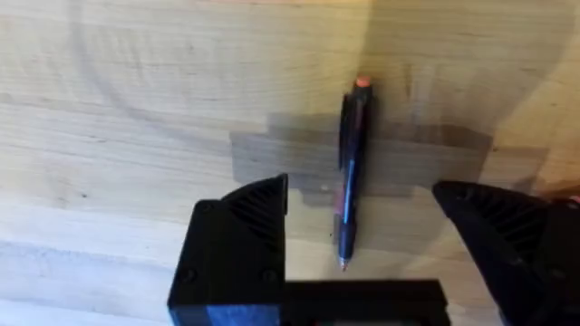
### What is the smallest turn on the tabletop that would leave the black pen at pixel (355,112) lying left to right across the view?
89°

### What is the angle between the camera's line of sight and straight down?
32°

